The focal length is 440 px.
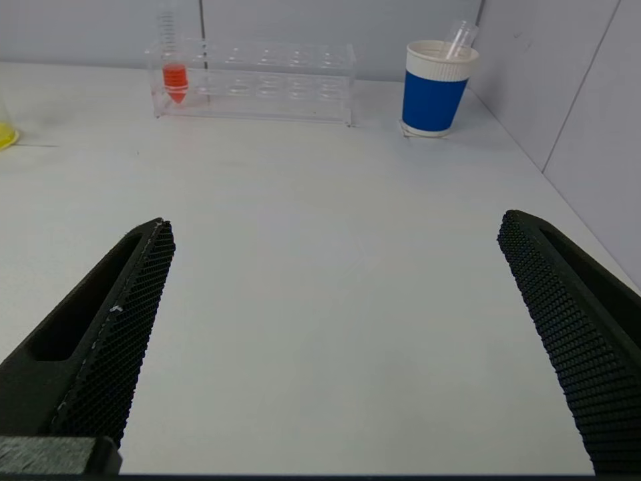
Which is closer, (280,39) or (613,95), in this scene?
(613,95)

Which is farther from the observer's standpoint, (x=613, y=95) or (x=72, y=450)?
(x=613, y=95)

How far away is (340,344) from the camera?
267 mm

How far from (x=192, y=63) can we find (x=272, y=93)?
0.217 meters

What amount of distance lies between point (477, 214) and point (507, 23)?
0.317 m

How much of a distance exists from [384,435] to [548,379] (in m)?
0.109

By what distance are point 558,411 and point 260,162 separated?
1.070ft

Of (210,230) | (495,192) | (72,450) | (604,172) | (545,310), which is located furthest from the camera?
(495,192)

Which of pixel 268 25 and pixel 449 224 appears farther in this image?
pixel 268 25

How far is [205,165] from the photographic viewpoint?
0.428m

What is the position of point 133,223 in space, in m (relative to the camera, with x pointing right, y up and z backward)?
(-0.151, 0.014, -0.346)

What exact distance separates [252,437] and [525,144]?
442 millimetres

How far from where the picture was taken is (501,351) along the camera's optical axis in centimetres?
27.3

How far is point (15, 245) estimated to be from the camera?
1.034 ft

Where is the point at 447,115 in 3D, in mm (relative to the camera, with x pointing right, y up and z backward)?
(143, 141, -499)

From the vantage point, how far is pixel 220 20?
2.043 ft

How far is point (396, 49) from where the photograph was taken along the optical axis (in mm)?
657

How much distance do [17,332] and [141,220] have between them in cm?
12.6

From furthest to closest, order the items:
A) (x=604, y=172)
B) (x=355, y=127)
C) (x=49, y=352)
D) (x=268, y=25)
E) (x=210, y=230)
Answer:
(x=268, y=25)
(x=355, y=127)
(x=604, y=172)
(x=210, y=230)
(x=49, y=352)

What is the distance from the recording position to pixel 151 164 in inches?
16.58

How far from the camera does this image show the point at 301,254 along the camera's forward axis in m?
0.331

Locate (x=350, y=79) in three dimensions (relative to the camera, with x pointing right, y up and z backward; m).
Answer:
(0.036, 0.195, -0.532)

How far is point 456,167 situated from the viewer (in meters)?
0.462
